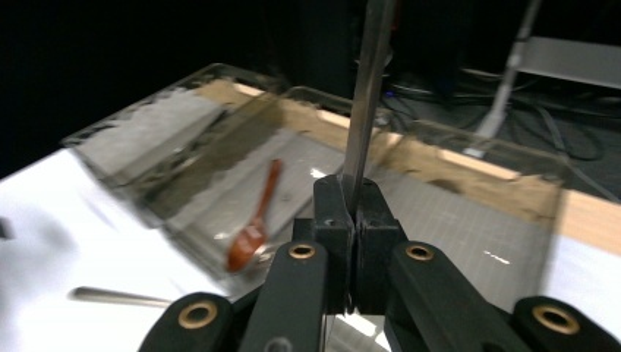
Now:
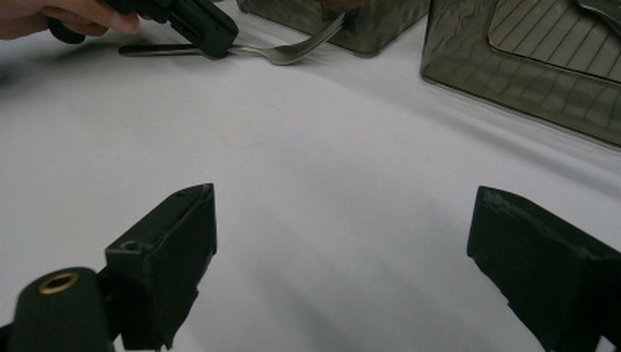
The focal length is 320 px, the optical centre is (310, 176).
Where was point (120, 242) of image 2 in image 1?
on the gripper
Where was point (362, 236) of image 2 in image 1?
out of view
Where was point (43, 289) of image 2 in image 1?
on the gripper
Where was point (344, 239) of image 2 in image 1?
out of view
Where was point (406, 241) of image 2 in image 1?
out of view
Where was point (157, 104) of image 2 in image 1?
out of view
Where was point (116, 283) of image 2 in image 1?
on the gripper
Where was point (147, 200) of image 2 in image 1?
out of view
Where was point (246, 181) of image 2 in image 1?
out of view
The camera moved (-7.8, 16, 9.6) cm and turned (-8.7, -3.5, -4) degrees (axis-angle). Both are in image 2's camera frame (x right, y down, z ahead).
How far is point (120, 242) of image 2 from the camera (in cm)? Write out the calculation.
In image 1: it moves with the camera, so can't triangulate
Depth ~ 6.1 cm
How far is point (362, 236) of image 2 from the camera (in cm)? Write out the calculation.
In image 1: out of view, so can't triangulate
Depth ~ 13.6 cm
